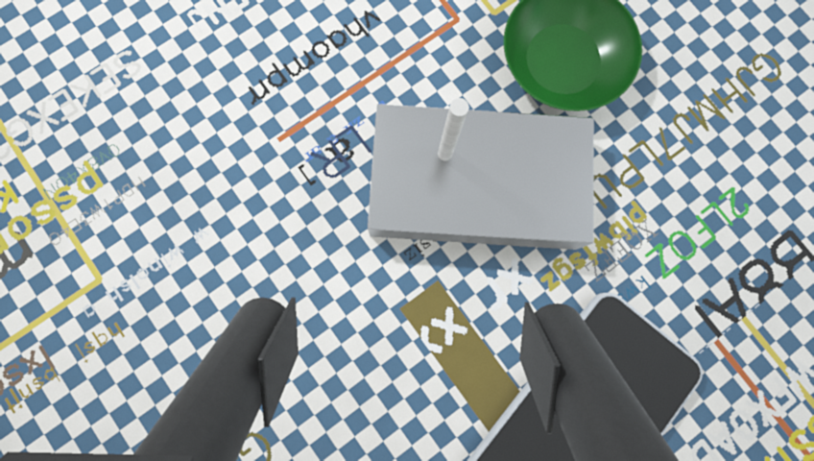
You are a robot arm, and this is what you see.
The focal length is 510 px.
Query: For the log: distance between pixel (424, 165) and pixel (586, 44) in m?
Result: 0.133
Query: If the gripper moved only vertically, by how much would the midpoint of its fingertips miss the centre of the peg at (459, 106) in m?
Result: 0.091
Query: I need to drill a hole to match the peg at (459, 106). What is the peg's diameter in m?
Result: 0.008
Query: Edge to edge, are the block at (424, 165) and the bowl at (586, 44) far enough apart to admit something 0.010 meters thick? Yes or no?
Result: no
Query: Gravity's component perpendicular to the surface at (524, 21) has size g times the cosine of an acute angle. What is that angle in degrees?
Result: 41
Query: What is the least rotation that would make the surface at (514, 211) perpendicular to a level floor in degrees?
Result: 90
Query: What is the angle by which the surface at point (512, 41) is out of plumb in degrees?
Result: 44
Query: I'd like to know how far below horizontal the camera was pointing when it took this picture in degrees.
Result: 81
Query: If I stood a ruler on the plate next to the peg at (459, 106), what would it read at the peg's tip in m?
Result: 0.063
